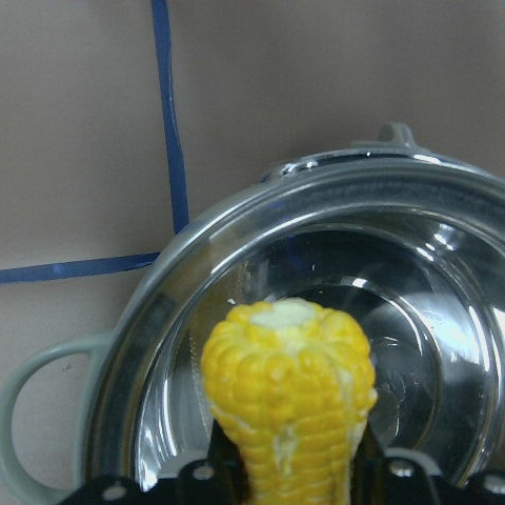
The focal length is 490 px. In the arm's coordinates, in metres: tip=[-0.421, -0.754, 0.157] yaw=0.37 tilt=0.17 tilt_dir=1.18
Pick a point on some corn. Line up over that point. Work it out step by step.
Corn: at (288, 390)
Where the gripper would land: (286, 429)
Error right in the picture: about -0.005 m
Error up in the picture: about 0.022 m
Picture right, in the arm's axes = (cos(yaw), sin(yaw)) = (cos(0.37), sin(0.37)) = (0.932, 0.362)
Picture up, in the arm's axes = (-sin(yaw), cos(yaw)) = (-0.362, 0.932)
Move = error right * picture right + error up * picture up = -0.005 * (0.932, 0.362) + 0.022 * (-0.362, 0.932) = (-0.013, 0.019) m
New position = tip + move = (-0.421, -0.754) + (-0.013, 0.019) = (-0.434, -0.735) m
Length of the move = sqrt((-0.013)^2 + 0.019^2) = 0.023 m
Lined up already (within 0.02 m)? 0.023 >= 0.02, so no
